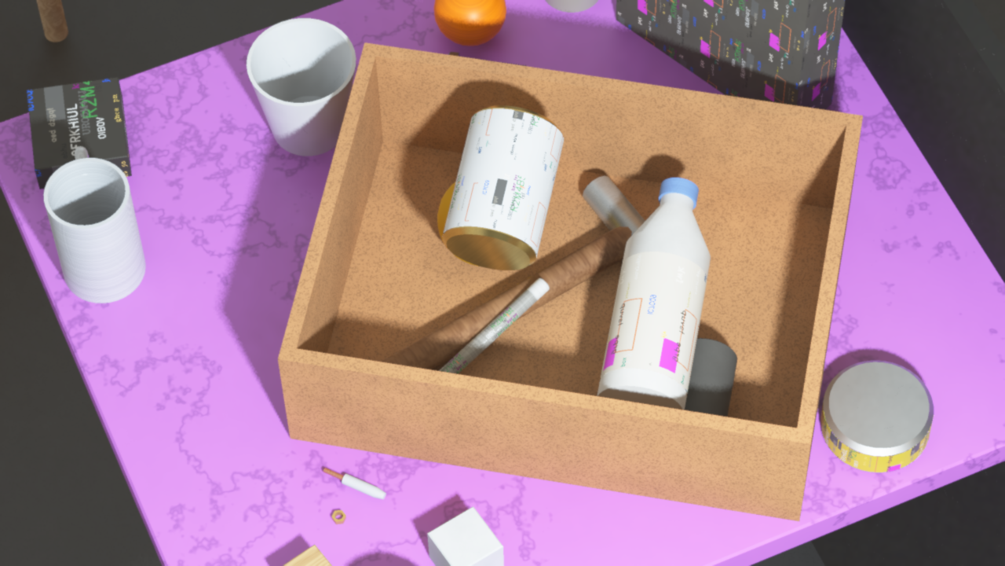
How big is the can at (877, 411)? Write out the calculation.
Real size ≈ 8.8 cm
Endpoints: (865, 471), (887, 362)
Size in the image = sqrt((887 - 865)^2 + (471 - 362)^2) = 111 px
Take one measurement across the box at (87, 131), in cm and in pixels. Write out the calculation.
Real size ≈ 7.8 cm
Endpoints: (32, 139), (126, 126)
Size in the image = sqrt((126 - 32)^2 + (139 - 126)^2) = 95 px
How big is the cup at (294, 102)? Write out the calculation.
Real size ≈ 11.0 cm
Endpoints: (287, 150), (308, 18)
Size in the image = sqrt((308 - 287)^2 + (150 - 18)^2) = 134 px
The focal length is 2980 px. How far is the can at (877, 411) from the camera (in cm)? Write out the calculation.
Depth = focal length * real size / size in the image = 2980 * 8.8 / 111 = 236.3 cm
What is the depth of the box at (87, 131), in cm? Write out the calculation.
Depth = focal length * real size / size in the image = 2980 * 7.8 / 95 = 244.7 cm
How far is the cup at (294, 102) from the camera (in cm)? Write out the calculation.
Depth = focal length * real size / size in the image = 2980 * 11.0 / 134 = 244.6 cm
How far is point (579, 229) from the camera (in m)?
2.418
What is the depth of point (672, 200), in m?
2.328
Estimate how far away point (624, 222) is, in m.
2.390
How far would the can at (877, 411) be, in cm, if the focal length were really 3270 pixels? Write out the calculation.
Depth = focal length * real size / size in the image = 3270 * 8.8 / 111 = 259.2 cm
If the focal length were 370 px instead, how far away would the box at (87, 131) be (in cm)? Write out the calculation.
Depth = focal length * real size / size in the image = 370 * 7.8 / 95 = 30.4 cm
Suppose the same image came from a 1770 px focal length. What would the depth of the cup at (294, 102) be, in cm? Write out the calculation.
Depth = focal length * real size / size in the image = 1770 * 11.0 / 134 = 145.3 cm
